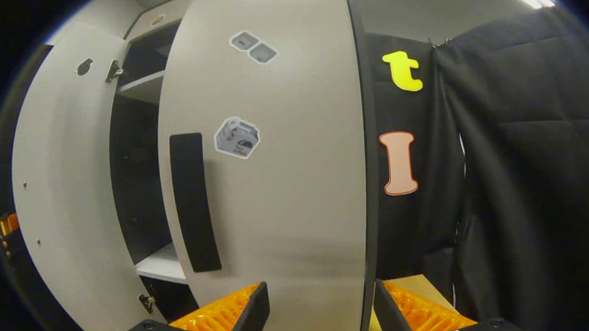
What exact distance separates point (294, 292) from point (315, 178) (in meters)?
0.169

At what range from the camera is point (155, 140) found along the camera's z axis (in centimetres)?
53.0

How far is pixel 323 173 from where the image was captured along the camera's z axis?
9.27 inches

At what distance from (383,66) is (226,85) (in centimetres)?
91.0

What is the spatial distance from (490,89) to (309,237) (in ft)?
2.988

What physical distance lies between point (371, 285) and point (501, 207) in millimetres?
678

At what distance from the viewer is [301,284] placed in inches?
9.44

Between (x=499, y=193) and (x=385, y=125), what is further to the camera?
(x=385, y=125)

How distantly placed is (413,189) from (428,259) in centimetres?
40.2

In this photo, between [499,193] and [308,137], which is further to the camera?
[499,193]

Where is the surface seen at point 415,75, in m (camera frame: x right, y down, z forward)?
(0.556, -0.520, 0.875)

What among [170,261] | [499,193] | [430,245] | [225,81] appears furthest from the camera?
[430,245]

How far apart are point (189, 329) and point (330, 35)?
0.325m

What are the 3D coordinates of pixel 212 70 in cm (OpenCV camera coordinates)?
(-9.1, -11.8, 20.8)

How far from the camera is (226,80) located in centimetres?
21.1

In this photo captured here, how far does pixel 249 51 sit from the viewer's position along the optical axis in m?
0.214

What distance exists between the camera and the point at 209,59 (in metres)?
0.207

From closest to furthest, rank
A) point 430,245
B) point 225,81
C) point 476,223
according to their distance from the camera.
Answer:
point 225,81 → point 476,223 → point 430,245

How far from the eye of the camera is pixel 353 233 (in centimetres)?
24.7

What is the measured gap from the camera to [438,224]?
0.806 m

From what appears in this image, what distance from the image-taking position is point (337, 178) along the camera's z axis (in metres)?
0.239

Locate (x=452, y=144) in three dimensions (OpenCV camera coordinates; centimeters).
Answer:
(69.8, -13.1, 80.6)
